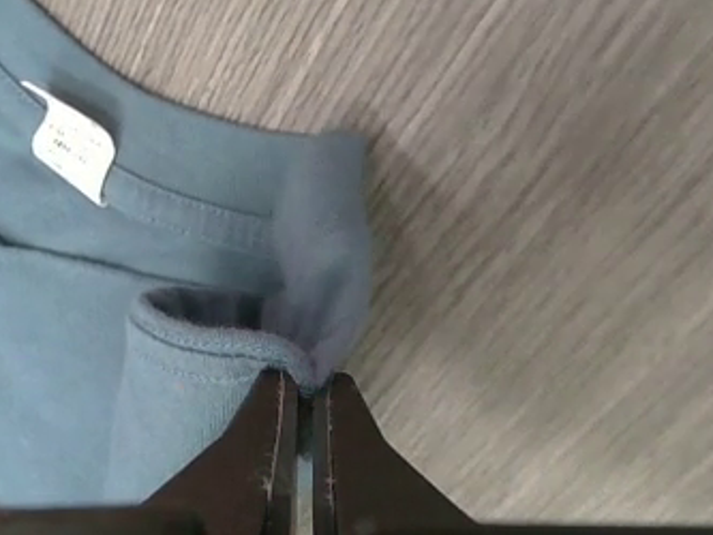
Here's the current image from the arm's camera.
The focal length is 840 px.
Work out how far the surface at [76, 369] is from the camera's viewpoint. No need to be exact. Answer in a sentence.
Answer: The camera is 25 cm from the surface at [76, 369].
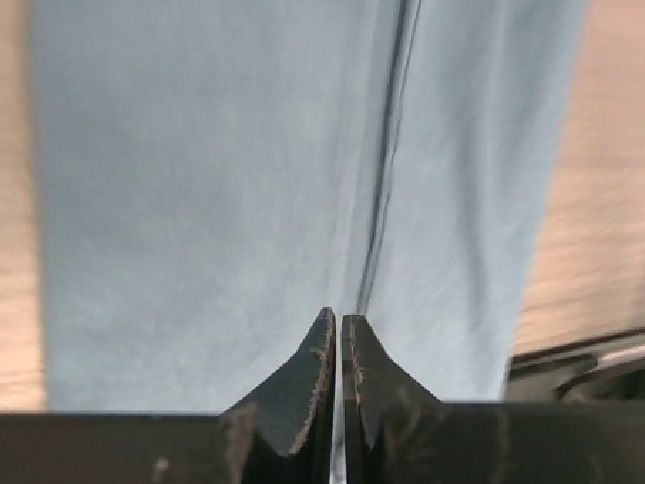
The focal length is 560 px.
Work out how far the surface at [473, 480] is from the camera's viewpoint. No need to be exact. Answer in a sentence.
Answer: The camera is 3 cm from the surface at [473, 480].
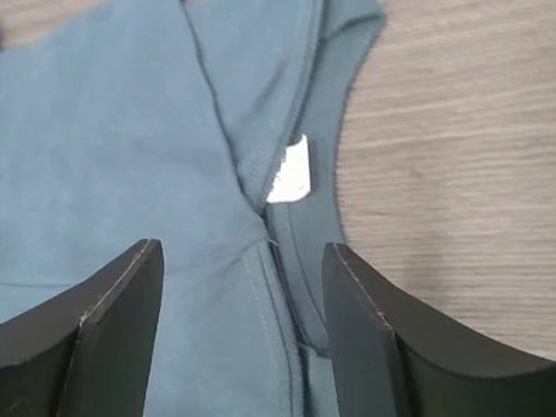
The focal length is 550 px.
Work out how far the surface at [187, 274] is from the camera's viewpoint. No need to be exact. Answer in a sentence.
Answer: The camera is 26 cm from the surface at [187, 274].
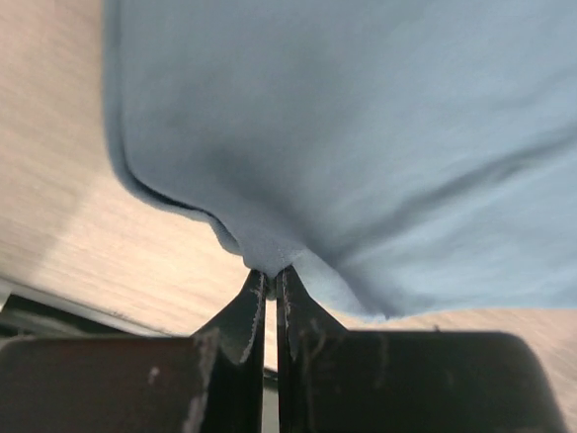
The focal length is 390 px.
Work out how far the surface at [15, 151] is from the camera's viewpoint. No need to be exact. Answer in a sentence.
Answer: The camera is 16 cm from the surface at [15, 151].
